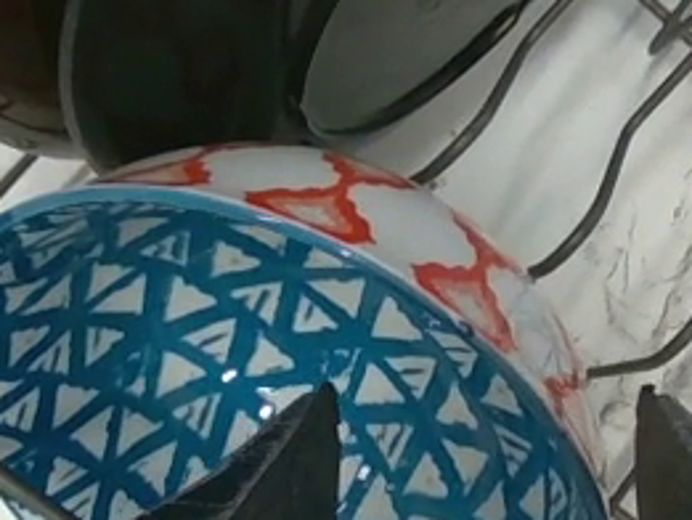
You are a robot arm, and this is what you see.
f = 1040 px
Q: Next, the distance between the surface at (404, 245) and the surface at (149, 309).
A: 0.085 meters.
Q: depth from camera for the surface at (404, 245)
A: 0.137 meters.
Q: which of the surface at (62, 348) and the surface at (285, 70) does the camera see from farther away
A: The surface at (62, 348).
Q: Depth order question: does the surface at (597, 362) come after the surface at (258, 213) going away from the camera? Yes or no?
A: Yes.
